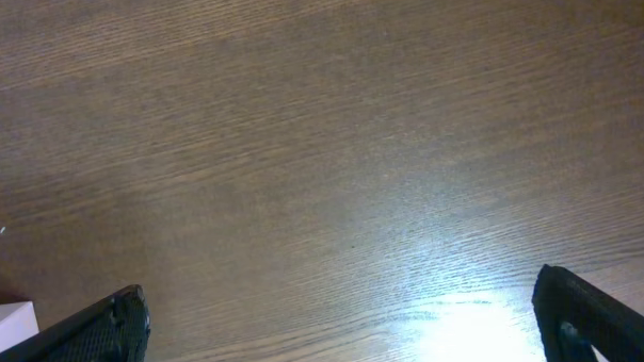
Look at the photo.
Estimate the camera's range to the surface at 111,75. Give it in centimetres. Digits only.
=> 25.1
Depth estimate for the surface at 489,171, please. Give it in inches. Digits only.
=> 11.5
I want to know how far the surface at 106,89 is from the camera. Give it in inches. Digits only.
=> 9.9
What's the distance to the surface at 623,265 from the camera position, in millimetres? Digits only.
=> 320
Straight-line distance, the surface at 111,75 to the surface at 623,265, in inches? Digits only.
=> 18.3
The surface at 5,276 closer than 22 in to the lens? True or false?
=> true
